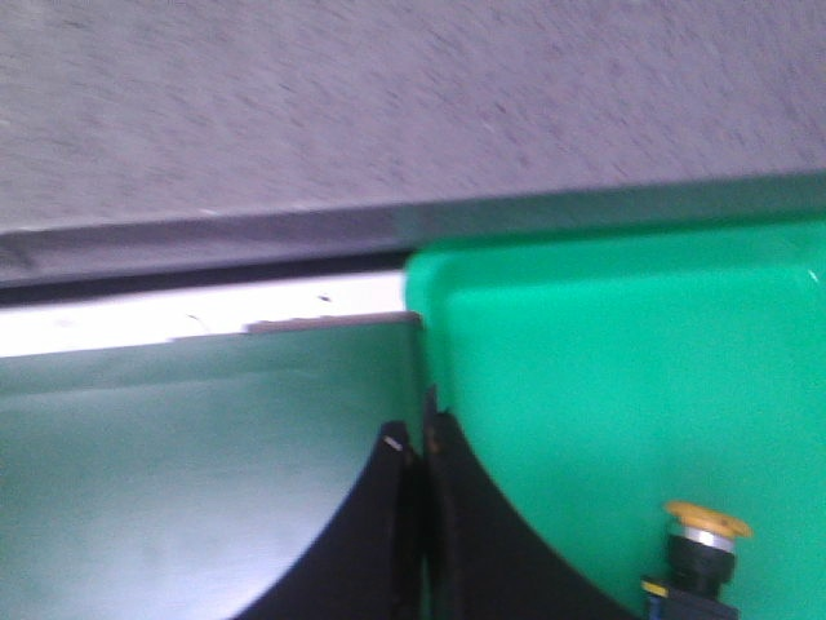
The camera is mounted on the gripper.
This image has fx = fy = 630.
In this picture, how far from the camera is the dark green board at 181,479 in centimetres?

26 cm

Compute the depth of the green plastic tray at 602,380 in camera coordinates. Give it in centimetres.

35 cm

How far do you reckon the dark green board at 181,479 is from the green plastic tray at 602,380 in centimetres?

22 cm

